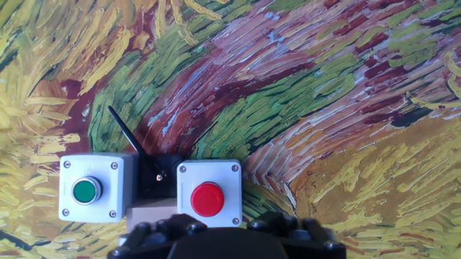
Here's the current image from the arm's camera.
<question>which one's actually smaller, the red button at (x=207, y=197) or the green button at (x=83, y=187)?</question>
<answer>the green button</answer>
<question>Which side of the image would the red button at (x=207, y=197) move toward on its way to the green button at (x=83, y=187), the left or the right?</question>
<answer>left</answer>
